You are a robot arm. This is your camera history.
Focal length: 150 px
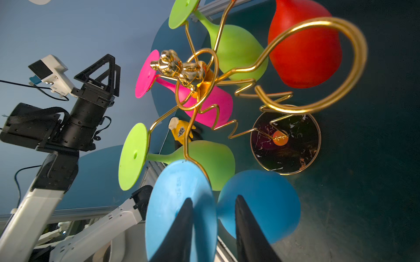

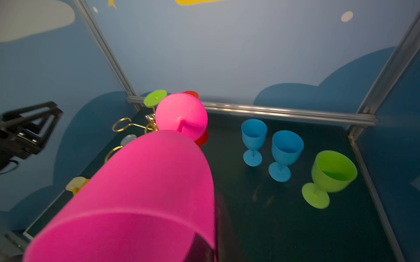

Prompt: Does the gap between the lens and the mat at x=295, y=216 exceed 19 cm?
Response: yes

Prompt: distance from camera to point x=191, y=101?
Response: 19 cm

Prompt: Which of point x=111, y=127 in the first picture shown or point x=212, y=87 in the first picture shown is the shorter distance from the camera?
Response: point x=212, y=87 in the first picture shown

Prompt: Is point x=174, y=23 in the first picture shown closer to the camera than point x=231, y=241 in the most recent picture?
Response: no

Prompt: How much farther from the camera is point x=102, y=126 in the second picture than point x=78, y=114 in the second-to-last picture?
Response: 51 cm

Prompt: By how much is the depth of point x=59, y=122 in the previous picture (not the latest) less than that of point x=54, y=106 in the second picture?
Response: 6 cm

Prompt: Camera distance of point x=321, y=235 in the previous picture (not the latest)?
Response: 27 cm

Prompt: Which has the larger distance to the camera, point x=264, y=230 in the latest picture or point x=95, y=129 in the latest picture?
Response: point x=95, y=129 in the latest picture

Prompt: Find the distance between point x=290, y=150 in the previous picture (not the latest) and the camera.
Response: 33 cm

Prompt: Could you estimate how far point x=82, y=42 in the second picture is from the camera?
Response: 71 cm

